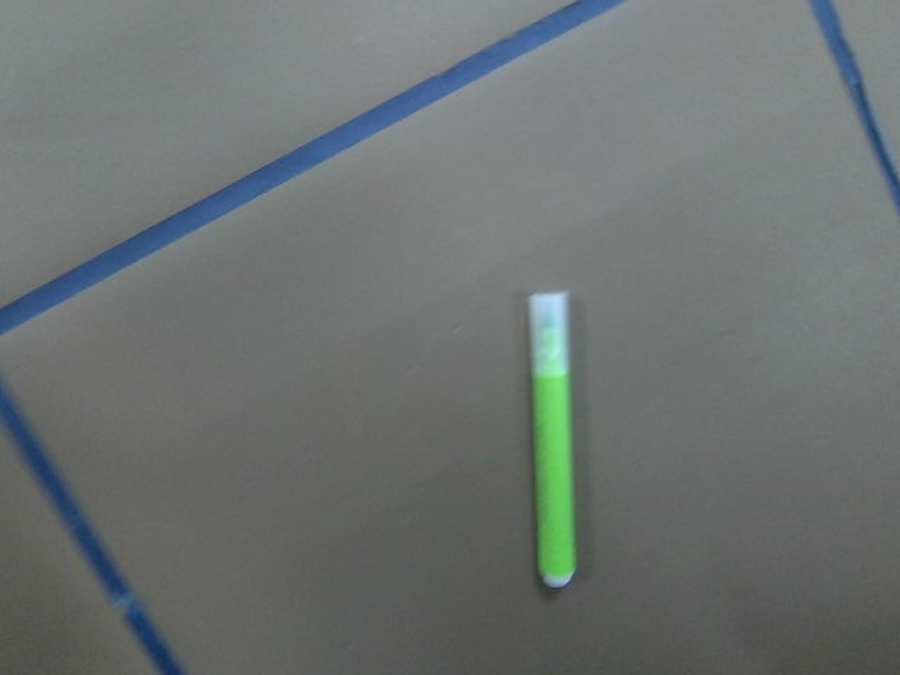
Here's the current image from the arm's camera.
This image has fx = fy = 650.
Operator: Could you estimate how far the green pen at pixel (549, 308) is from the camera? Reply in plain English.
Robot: The depth of the green pen at pixel (549, 308) is 28.4 cm.
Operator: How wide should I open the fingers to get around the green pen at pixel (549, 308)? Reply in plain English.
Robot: The width across the green pen at pixel (549, 308) works out to 1.7 cm.
